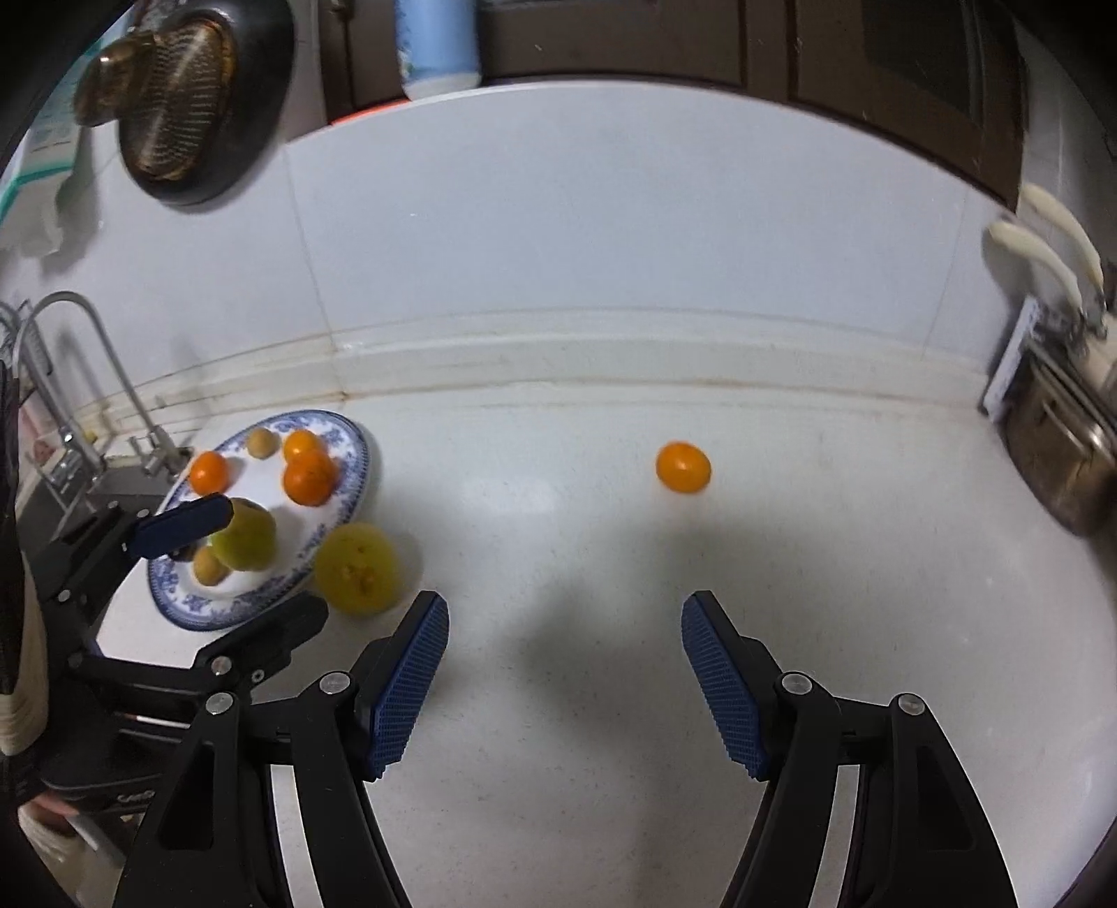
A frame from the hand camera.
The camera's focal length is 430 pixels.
Prompt: If this photo were flipped top-to-bottom, on which side of centre would the yellow fruit near (354,566) be: right or left?
Response: left

Prompt: Passing an item from the spot of the small orange near (684,468) to the spot of the tiny orange near (308,474), which image direction does it move: right or left?
Response: left

Prompt: Suppose the tiny orange near (308,474) leans over sideways onto the small orange near (684,468). Which side of the tiny orange near (308,474) should be propped, left or right, camera's view?
Response: right

Prompt: If this photo were mirrored left to right, would the part of the blue-patterned white plate near (253,587) end up on the right half?
Response: yes

